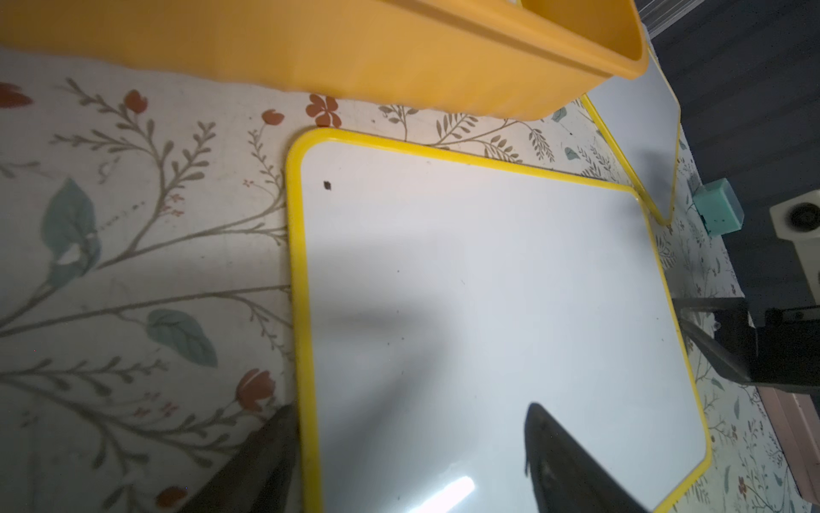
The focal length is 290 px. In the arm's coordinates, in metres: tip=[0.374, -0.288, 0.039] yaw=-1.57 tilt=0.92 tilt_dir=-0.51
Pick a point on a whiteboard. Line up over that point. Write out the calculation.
Whiteboard: pixel (482, 296)
Going straight down, the gripper lands at: (378, 408)
Error right in the image ≈ 0.058 m
Error up in the image ≈ 0.046 m
Image right, in the arm's axes = (cos(yaw), sin(yaw)) = (cos(-1.57), sin(-1.57)) = (0.001, -1.000)
Image up, in the arm's axes = (-sin(yaw), cos(yaw)) = (1.000, 0.001)
Move = error right × image right + error up × image up = 0.058 × (0.001, -1.000) + 0.046 × (1.000, 0.001) = (0.046, -0.058) m
Goal = tip + move = (0.374, -0.288) + (0.046, -0.058) = (0.420, -0.346) m
Distance to move = √(0.046² + (-0.058)²) = 0.074 m
Lined up before the move (within 0.02 m)? 0.074 ≥ 0.02, so no
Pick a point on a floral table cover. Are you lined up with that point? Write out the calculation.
Floral table cover: pixel (146, 330)
Going straight down, the gripper lands at: (378, 408)
Error right in the image ≈ -0.076 m
Error up in the image ≈ 0.026 m
Image right, in the arm's axes = (cos(yaw), sin(yaw)) = (cos(-1.57), sin(-1.57)) = (0.001, -1.000)
Image up, in the arm's axes = (-sin(yaw), cos(yaw)) = (1.000, 0.001)
Move = error right × image right + error up × image up = -0.076 × (0.001, -1.000) + 0.026 × (1.000, 0.001) = (0.026, 0.076) m
Goal = tip + move = (0.374, -0.288) + (0.026, 0.076) = (0.400, -0.212) m
Distance to move = √(0.026² + 0.076²) = 0.080 m
Lined up (within 0.02 m)? 0.080 ≥ 0.02, so no
